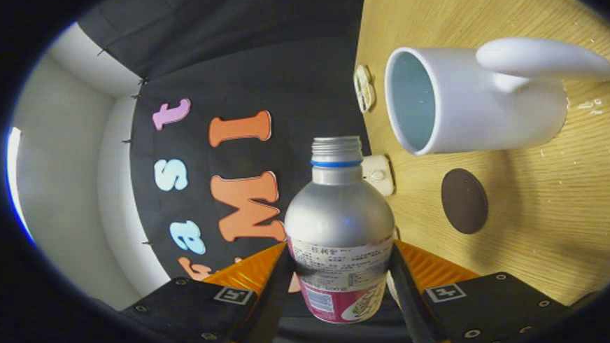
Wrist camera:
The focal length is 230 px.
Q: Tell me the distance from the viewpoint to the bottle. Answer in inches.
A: 4.0 inches.
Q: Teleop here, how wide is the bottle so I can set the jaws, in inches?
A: 2.2 inches.
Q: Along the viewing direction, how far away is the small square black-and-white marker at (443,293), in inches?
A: 2.6 inches.
